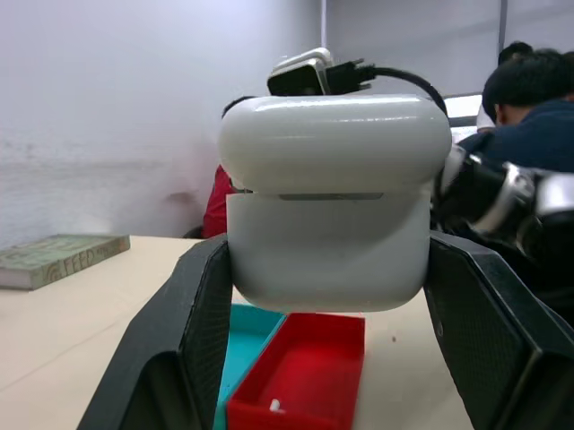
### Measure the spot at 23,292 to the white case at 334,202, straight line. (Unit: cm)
about 66.7 centimetres

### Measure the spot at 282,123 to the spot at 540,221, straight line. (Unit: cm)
about 30.6 centimetres

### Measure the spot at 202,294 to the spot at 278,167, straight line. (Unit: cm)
about 3.1 centimetres

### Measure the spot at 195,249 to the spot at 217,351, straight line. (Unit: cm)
about 2.8 centimetres

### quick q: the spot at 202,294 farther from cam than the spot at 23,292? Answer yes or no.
no

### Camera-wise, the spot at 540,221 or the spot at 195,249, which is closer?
the spot at 195,249

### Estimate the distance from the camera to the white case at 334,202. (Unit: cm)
about 8.6 centimetres

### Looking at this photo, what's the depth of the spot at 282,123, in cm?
about 7.4 centimetres

